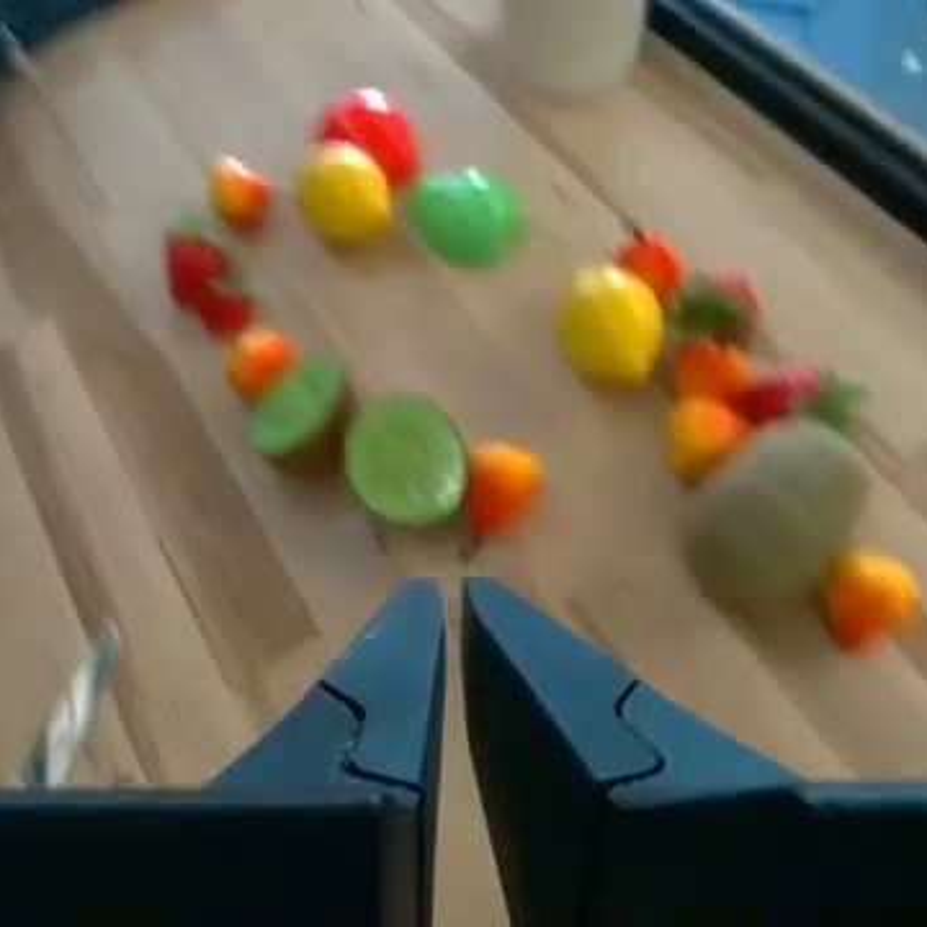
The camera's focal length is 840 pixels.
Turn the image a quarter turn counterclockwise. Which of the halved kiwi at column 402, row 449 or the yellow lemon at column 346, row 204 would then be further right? the halved kiwi
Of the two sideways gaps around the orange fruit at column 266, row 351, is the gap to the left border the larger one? no
